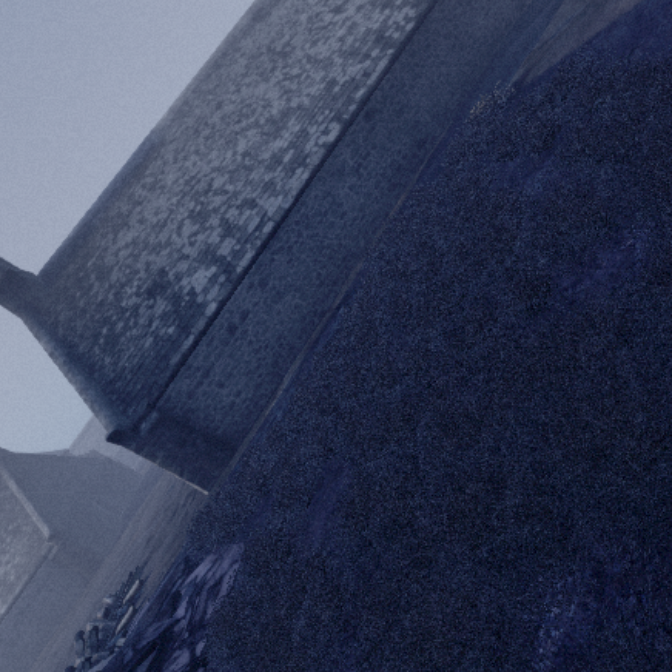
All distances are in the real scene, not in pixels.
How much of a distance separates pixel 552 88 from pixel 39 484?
3718 centimetres

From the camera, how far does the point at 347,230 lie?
15970 millimetres

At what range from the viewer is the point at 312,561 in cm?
619

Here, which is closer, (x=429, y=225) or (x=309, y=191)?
(x=429, y=225)

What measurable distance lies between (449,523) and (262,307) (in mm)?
12171

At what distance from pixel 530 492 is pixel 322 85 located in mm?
16542

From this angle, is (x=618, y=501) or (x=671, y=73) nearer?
(x=618, y=501)

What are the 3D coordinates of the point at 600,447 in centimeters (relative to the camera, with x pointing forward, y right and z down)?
(317, 174, 72)

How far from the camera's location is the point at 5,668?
99.1 feet

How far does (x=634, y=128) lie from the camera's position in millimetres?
4735

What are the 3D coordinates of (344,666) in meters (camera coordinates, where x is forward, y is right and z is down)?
(4.73, 0.10, 2.94)

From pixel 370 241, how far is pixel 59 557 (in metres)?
26.3

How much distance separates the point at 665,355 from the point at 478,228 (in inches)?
163

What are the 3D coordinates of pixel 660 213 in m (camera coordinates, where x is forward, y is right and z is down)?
(3.81, 2.69, -1.02)

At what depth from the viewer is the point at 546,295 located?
16.6 feet

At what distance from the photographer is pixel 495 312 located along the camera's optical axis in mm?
5378

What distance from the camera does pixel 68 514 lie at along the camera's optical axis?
1290 inches

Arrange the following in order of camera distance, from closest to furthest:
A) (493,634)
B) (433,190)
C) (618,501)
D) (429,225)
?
(618,501) → (493,634) → (429,225) → (433,190)

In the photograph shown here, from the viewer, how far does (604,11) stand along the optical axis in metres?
8.81

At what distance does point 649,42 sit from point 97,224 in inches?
750

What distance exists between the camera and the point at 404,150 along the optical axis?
53.1 ft

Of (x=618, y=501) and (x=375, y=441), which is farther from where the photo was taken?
(x=375, y=441)

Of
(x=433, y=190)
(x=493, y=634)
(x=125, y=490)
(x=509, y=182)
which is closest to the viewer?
(x=493, y=634)
